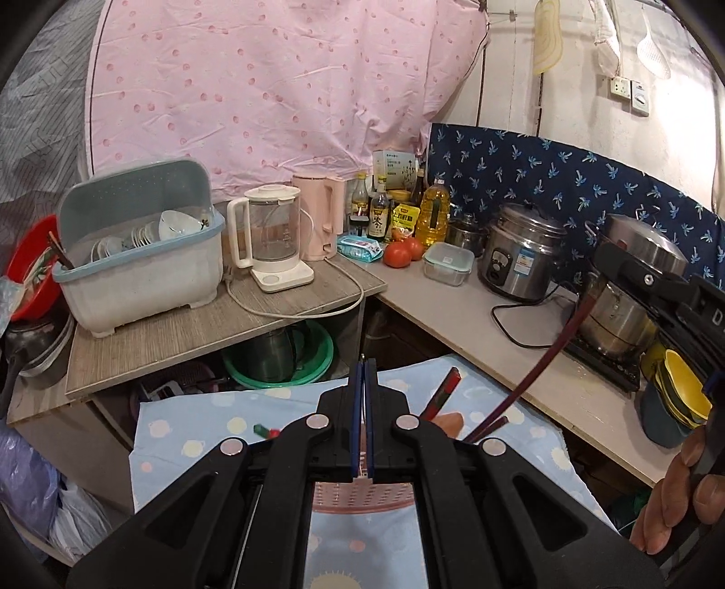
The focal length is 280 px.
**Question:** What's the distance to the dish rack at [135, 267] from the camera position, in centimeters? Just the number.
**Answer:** 38.8

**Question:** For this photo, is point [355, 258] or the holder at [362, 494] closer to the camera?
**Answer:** holder at [362, 494]

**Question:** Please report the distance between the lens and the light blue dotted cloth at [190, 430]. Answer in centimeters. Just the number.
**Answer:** 35.6

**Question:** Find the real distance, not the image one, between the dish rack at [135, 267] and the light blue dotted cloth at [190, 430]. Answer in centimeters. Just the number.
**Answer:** 30.6

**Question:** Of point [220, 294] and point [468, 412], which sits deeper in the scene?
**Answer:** point [220, 294]

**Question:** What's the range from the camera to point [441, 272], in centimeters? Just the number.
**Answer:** 79.3

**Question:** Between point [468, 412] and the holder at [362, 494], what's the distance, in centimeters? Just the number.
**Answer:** 28.3

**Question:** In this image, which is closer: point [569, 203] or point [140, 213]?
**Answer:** point [140, 213]

